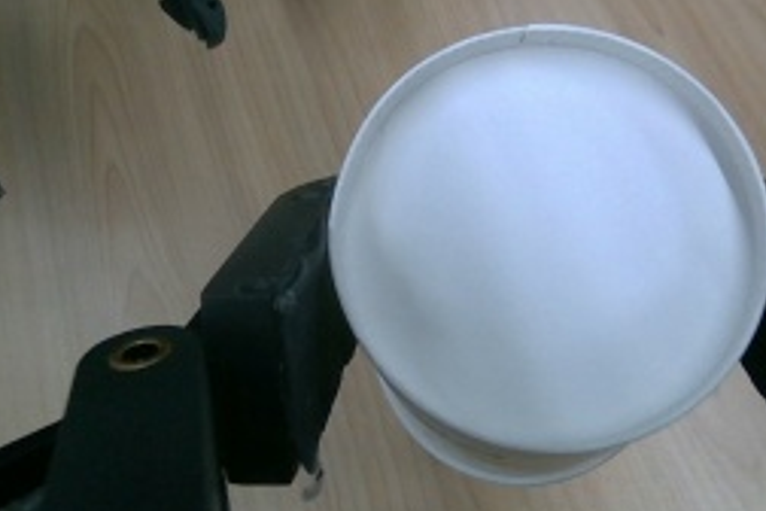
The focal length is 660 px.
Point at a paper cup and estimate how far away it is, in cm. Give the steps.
Pixel: (551, 214)
Edge pixels: (452, 47), (650, 431)
Apparent span = √((650 - 452)² + (431 - 47)²) = 432 px
Actual span ≈ 5.2 cm
Depth = focal length · actual span / apparent span = 660 · 5.2 / 432 = 7.9 cm
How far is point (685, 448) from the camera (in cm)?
27.0
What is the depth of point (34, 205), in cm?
32.3
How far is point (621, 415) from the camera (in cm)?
7.2
